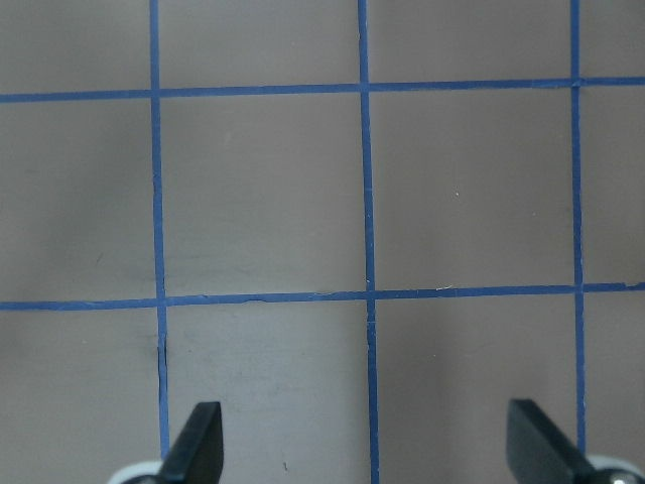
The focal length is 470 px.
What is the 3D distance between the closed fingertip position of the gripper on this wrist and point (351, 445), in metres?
0.416

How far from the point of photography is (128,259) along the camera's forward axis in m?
0.534

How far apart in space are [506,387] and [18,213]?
596 millimetres

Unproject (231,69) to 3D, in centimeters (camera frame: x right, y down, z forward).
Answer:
(-11.0, -19.7, 53.4)

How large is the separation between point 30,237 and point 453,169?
0.491 m

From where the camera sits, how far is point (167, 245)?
0.535 m

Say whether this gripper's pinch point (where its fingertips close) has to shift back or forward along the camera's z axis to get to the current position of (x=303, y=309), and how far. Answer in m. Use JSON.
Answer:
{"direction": "forward", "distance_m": 0.376}

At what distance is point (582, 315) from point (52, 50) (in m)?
0.681

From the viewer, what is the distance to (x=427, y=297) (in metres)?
0.537

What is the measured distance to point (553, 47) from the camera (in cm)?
53.6

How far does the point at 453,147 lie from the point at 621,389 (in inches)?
13.46

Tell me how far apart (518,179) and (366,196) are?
17.6 cm

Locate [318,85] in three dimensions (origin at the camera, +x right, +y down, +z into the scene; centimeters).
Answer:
(-0.9, -17.9, 53.5)

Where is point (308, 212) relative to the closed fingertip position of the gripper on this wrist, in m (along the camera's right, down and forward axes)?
(-0.033, -0.092, 0.375)

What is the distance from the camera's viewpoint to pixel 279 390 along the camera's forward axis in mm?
536

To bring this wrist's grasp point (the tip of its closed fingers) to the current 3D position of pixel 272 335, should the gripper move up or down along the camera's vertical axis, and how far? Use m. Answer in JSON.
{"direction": "down", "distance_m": 0.050}

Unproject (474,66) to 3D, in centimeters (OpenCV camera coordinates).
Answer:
(16.9, -20.1, 53.5)

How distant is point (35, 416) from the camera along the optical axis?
21.02 inches

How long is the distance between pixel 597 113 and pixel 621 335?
0.258 meters

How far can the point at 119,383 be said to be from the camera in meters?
0.535

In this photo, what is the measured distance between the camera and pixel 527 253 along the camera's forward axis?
0.537 meters

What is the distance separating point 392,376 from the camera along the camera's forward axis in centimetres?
53.7
